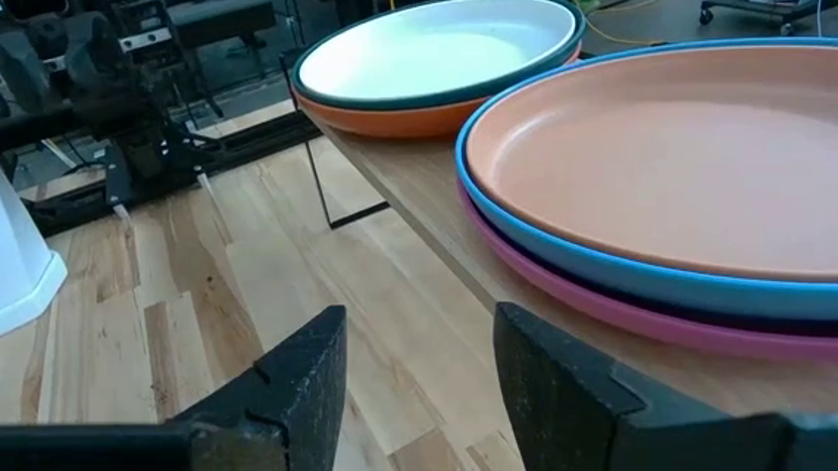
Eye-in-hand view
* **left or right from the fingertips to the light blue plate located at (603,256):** right
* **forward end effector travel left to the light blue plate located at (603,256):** 1 in
